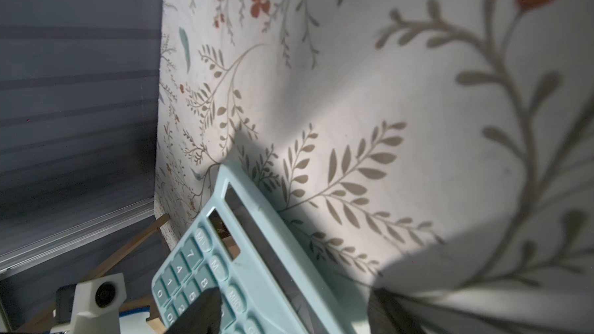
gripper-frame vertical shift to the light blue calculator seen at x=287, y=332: 4.3 cm down
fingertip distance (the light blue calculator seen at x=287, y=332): 4.6 cm
